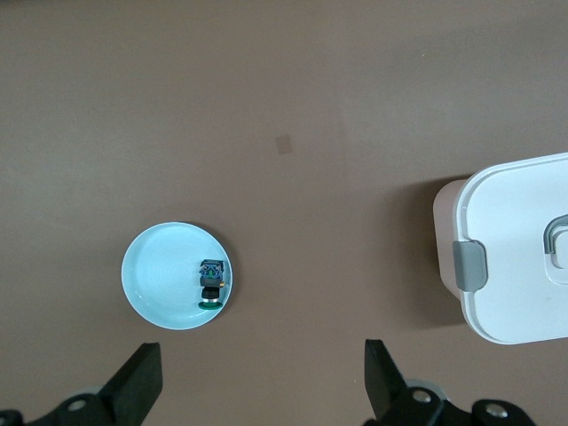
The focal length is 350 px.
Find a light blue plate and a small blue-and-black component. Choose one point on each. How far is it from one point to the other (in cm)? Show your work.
Light blue plate: pixel (165, 280), depth ≈ 58.6 cm
Small blue-and-black component: pixel (211, 283), depth ≈ 55.6 cm
Offset in the image plane ≈ 8.6 cm
Depth offset = 58.6 − 55.6 = 3.0 cm
Total distance = √(offset in the image plane² + depth offset²) = √(8.6² + 3.0²) = 9.1 cm
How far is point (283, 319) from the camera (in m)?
0.596
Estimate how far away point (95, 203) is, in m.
0.572
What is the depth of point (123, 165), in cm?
56.4
